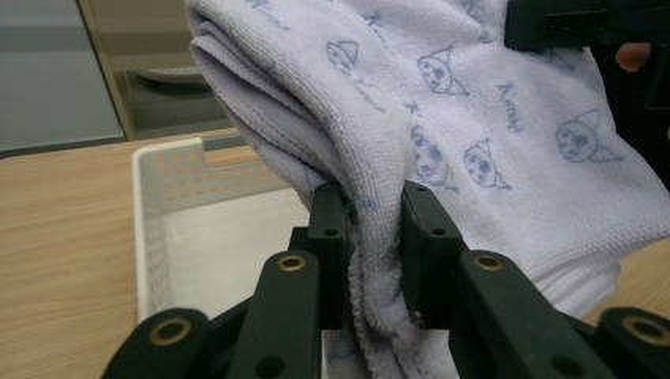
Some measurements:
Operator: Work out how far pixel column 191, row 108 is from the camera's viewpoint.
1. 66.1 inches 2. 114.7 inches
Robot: 1
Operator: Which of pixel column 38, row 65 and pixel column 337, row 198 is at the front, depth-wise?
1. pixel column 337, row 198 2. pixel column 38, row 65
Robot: 1
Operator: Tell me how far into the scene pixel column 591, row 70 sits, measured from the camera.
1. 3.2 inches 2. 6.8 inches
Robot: 2
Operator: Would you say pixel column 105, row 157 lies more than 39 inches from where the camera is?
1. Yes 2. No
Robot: 2
